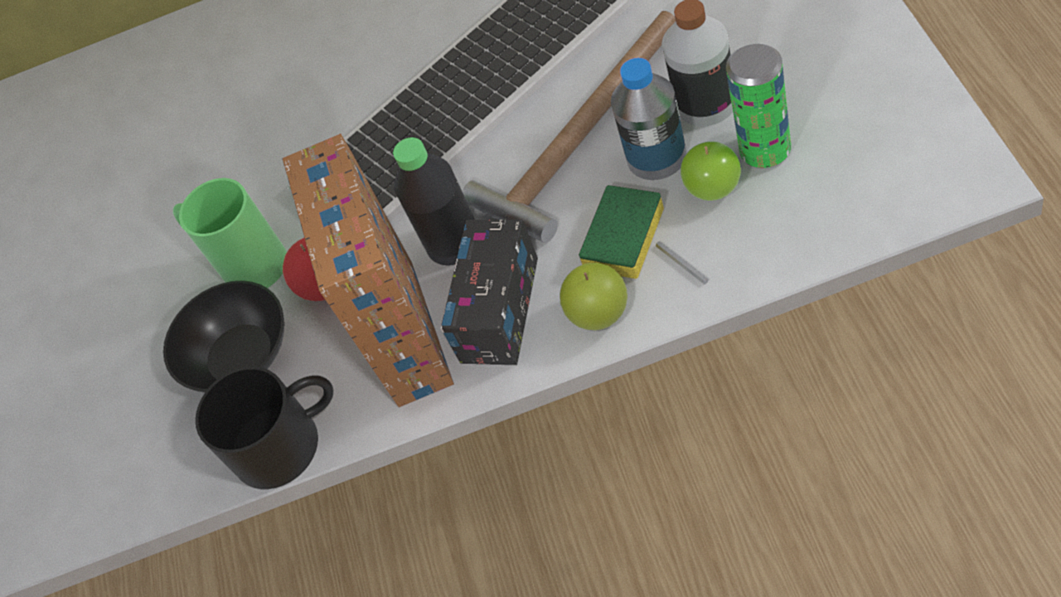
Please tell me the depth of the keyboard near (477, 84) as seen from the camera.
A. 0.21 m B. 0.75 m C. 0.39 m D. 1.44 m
D. 1.44 m
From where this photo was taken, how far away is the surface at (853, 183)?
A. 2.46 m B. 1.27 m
B. 1.27 m
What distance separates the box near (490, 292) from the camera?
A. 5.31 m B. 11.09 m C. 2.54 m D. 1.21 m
D. 1.21 m
